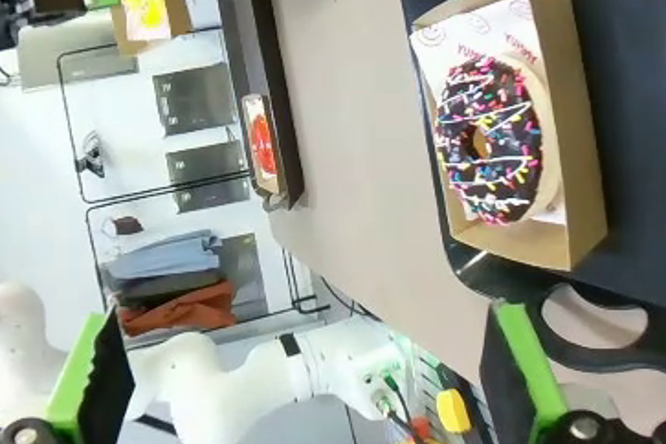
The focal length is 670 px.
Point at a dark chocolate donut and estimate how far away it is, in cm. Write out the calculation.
Pixel: (485, 103)
Opposite edges: (466, 64), (514, 221)
Apparent size = √((514 − 466)² + (221 − 64)²) = 164 px
True size ≈ 9.0 cm
Depth = focal length × true size ÷ apparent size = 670 × 9.0 ÷ 164 = 36.8 cm
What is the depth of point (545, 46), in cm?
29.7
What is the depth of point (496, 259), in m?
0.415
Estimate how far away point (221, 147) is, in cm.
467.7
